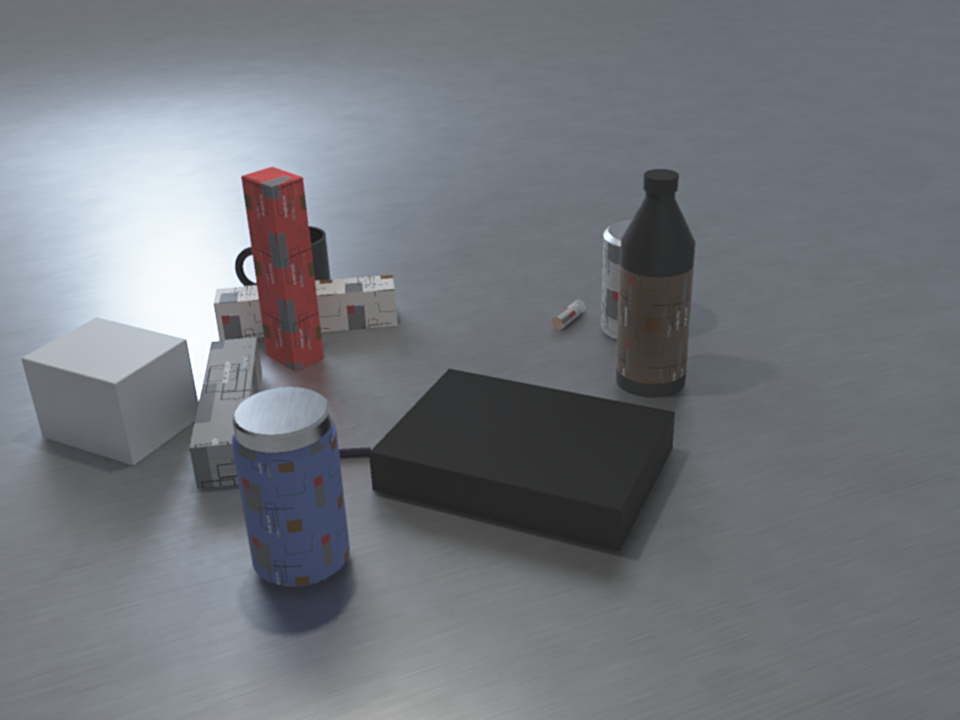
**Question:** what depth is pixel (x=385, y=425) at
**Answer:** 0.950 m

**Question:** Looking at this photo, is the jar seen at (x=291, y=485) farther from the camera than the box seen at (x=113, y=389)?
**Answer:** no

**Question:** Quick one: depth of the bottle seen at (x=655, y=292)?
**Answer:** 0.927 m

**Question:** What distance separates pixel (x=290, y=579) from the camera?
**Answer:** 0.750 m

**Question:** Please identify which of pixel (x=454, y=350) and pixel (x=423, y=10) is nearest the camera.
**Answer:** pixel (x=454, y=350)

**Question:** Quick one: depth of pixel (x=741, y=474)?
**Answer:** 0.866 m

